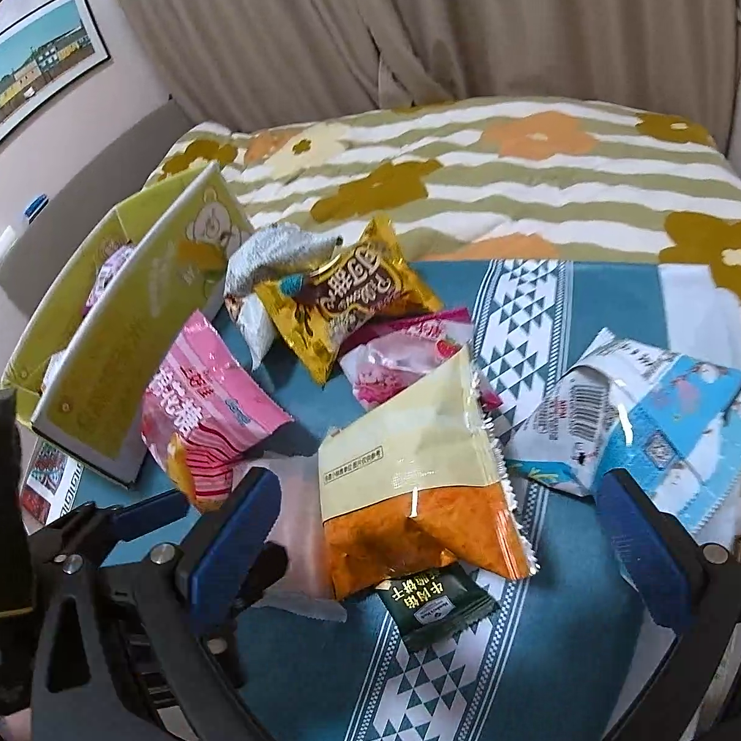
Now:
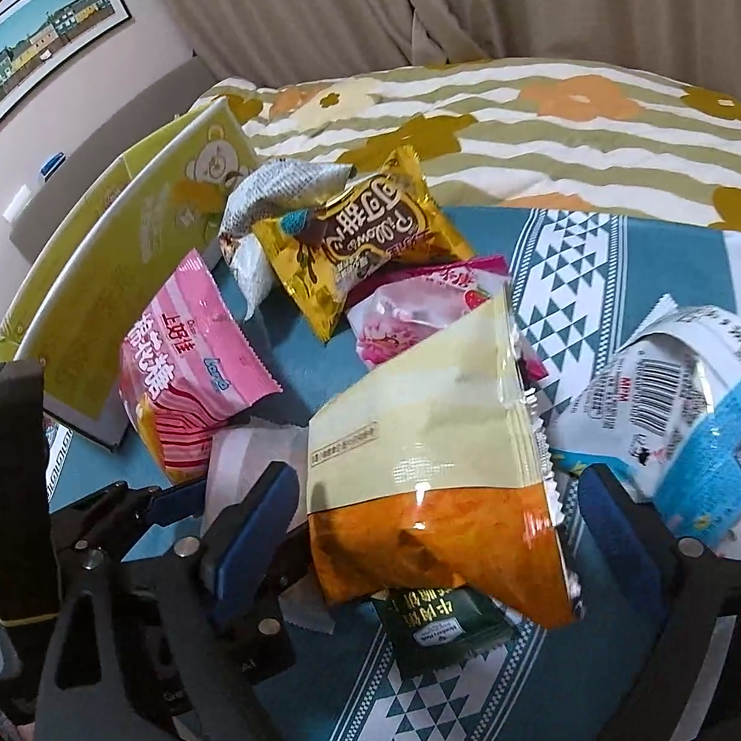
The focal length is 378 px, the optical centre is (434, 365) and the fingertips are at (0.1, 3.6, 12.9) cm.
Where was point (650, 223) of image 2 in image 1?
[595, 264]
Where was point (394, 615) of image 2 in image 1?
[396, 601]
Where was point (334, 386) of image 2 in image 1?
[332, 420]
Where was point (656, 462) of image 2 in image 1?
[590, 462]
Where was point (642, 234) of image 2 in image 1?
[586, 275]
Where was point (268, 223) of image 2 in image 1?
[268, 285]
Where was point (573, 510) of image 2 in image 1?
[536, 506]
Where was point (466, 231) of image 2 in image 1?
[435, 285]
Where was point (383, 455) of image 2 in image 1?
[386, 469]
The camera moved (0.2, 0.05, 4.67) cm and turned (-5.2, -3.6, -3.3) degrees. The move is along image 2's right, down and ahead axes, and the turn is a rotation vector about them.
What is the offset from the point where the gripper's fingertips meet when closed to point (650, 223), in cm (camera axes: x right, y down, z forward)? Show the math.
Same point in image 1: (595, 264)
Lens distortion: too large to triangulate
Depth ≈ 21.4 cm
Right of the camera ≈ 14.8 cm
Down from the camera ≈ -9.8 cm
From the fingertips = (right, down, depth) - fingertips = (14.8, -9.8, 21.4) - (0.1, 3.6, 12.9) = (14.7, -13.4, 8.5) cm
Between the fingers? no
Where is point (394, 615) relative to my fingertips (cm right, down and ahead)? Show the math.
Same point in image 1: (396, 601)
Lens distortion: large, but it has little effect on this depth
With the camera's turn undone = (396, 601) rotated by (5.2, 3.6, 3.3) degrees = (409, 553)
Parallax in y = 553 - 615 = -62 px
Pixels from centre = 553 - 365 = 188 px
Depth = (focal length × move down - pixels from centre × move ahead) / parallax = (378 × 0.05 - 188 × 4.67) / (-62) = (18.9 - 877.96) / (-62) = -859.06 / (-62) = 13.9 cm
Right of the camera ≈ -1.8 cm
Down from the camera ≈ 11.0 cm
From the fingertips = (right, down, depth) - fingertips = (-1.8, 11.0, 13.9) - (0.1, 3.6, 12.9) = (-1.9, 7.4, 1.0) cm
Between the fingers? no
